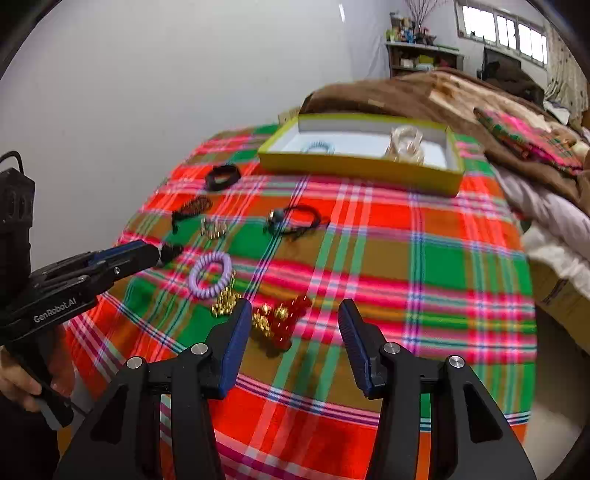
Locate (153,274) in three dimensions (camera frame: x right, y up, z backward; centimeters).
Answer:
(-17.3, -3.2, -24.0)

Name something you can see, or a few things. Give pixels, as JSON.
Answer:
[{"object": "red bead bracelet", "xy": [284, 319]}]

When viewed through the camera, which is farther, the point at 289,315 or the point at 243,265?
the point at 243,265

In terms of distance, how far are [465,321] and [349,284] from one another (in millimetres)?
106

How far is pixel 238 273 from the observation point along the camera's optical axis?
0.709 ft

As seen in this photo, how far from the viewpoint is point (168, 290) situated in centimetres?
22.0

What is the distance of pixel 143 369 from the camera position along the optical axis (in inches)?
2.37

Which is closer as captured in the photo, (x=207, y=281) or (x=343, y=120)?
(x=207, y=281)

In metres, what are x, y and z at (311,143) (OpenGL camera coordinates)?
(0.028, 0.167, -0.336)

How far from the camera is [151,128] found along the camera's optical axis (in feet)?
2.300

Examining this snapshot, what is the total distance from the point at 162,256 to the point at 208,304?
9.8cm

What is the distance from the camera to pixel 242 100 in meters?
0.927

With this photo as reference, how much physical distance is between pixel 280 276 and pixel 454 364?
16.0 cm

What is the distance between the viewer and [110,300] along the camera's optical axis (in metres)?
0.227

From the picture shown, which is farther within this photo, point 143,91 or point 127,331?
point 143,91

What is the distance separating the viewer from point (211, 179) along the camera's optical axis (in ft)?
1.064

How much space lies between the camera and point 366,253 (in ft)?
0.651

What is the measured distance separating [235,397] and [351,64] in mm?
1929
